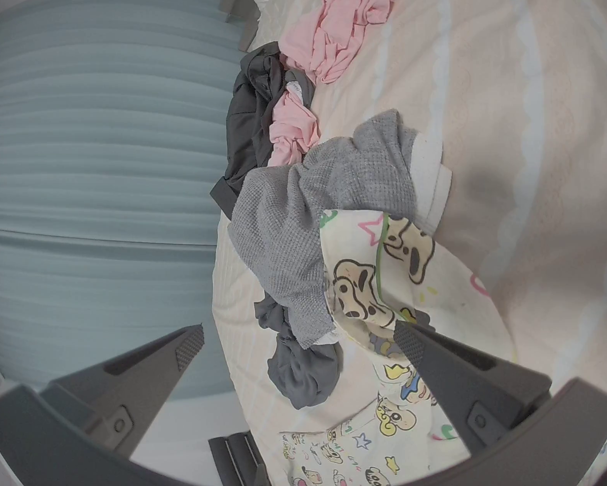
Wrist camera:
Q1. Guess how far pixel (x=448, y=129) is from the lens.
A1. Approximately 4.7 inches

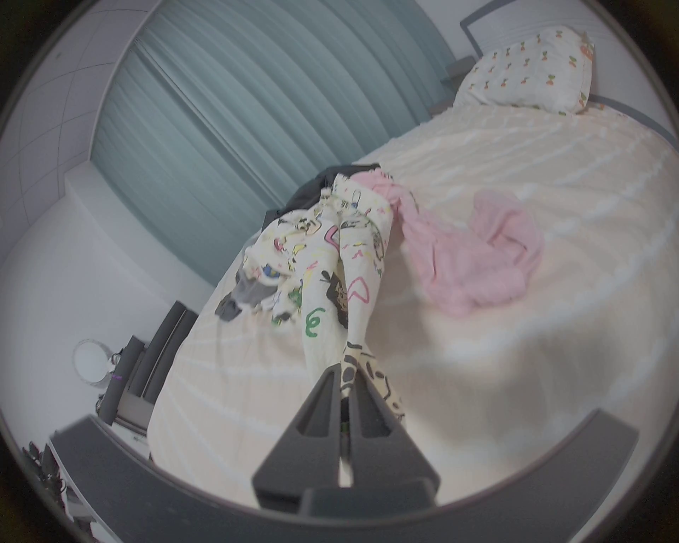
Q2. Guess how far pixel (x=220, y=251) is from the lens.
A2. Approximately 71.1 inches

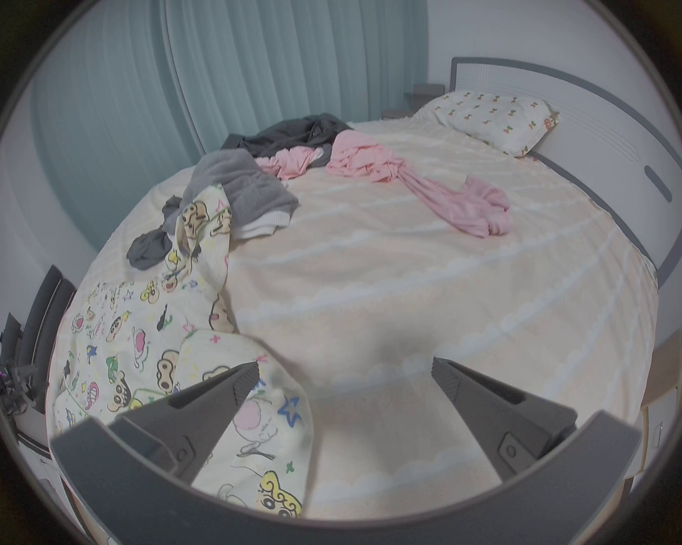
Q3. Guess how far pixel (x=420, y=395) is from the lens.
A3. Approximately 4.4 inches

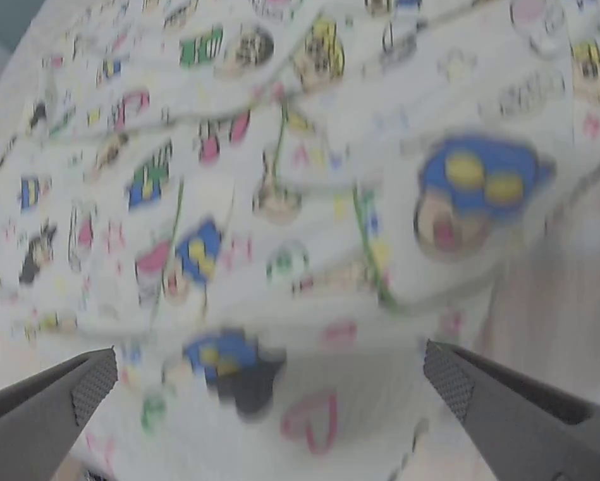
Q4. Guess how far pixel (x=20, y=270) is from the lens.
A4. Approximately 9.3 inches

